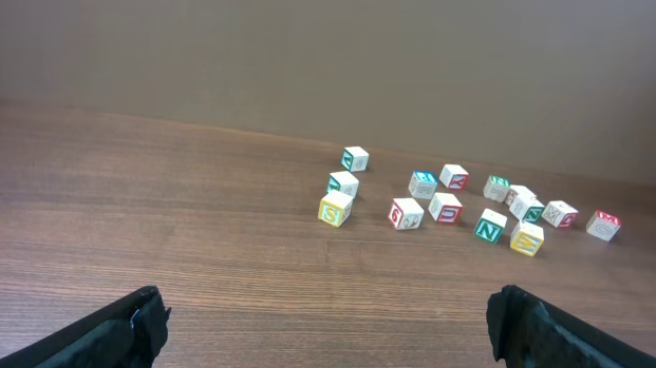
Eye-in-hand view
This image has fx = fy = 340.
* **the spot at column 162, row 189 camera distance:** 41.0 cm
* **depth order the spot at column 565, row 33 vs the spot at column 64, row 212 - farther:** The spot at column 565, row 33
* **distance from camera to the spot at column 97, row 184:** 39.5 cm
